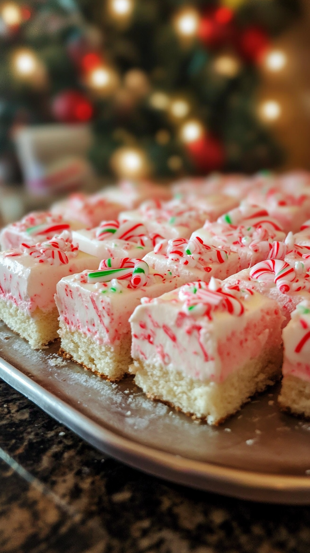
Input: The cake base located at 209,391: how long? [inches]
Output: 2.3
